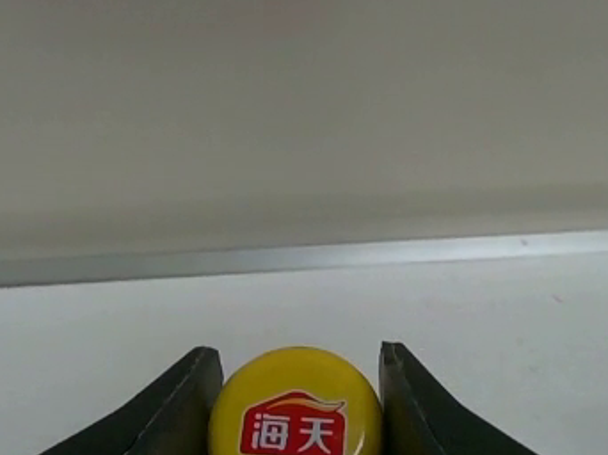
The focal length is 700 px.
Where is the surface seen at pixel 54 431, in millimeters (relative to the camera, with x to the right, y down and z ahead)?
(-167, 136, 463)

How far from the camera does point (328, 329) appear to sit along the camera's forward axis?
485mm

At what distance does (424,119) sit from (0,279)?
0.341 meters

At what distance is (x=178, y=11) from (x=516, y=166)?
0.245 metres

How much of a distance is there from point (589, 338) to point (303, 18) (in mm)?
283

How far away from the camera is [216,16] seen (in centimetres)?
35.9

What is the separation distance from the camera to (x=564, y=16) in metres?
0.360

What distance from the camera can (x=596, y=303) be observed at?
47.6 cm

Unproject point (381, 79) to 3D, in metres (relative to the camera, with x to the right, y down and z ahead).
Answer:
(0.044, -0.083, 0.398)

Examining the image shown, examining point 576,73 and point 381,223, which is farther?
point 381,223

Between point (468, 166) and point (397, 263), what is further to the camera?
point (397, 263)

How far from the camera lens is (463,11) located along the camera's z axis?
1.169 feet

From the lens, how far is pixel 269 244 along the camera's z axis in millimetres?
541

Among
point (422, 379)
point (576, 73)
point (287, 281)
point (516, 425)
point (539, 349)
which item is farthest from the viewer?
point (287, 281)

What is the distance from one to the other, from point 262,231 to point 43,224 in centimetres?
16.1

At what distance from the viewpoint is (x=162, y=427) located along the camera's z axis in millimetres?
98

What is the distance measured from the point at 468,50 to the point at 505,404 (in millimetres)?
222

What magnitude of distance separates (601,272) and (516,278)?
0.199ft

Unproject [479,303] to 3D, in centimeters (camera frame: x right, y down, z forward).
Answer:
(12.3, 5.3, 48.4)

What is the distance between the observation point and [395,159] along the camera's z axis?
46.2 cm

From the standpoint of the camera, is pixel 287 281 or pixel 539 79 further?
pixel 287 281

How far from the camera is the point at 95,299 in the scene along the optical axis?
0.518m

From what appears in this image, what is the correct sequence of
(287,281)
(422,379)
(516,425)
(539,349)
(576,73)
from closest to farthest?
(422,379) → (576,73) → (516,425) → (539,349) → (287,281)
